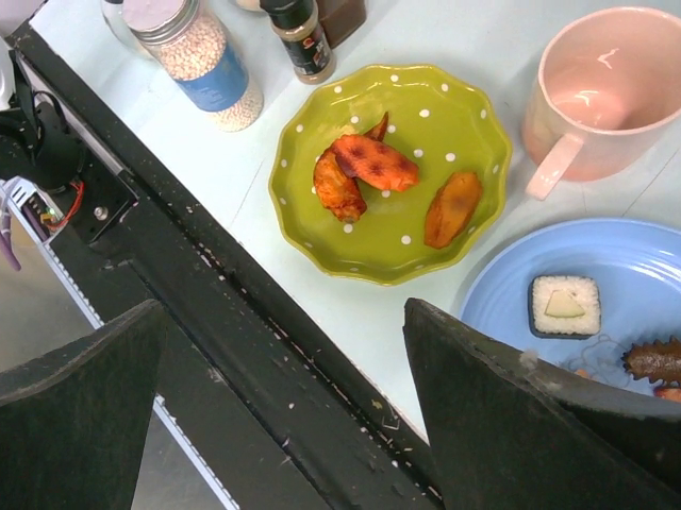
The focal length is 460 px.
Were the pink cup exchanged with an item placed at the very middle of the picture, in which direction, right or left, would the pink cup be carried? Return JSON. Answer: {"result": "left"}
When passing the pink cup over to the small black-capped spice jar @ (x=311, y=73), does the object travel rightward in the photo? Return JSON. Answer: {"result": "no"}
Split the photo with one vertical cut so the bead-filled jar @ (x=177, y=27) and the small black-capped spice jar @ (x=311, y=73) land in different parts: is the bead-filled jar @ (x=177, y=27) in the right or left part? Return JSON. Answer: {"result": "left"}
After spinning the image half a turn, is the blue plate @ (x=662, y=275) on the left-hand side? Return JSON. Answer: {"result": "yes"}
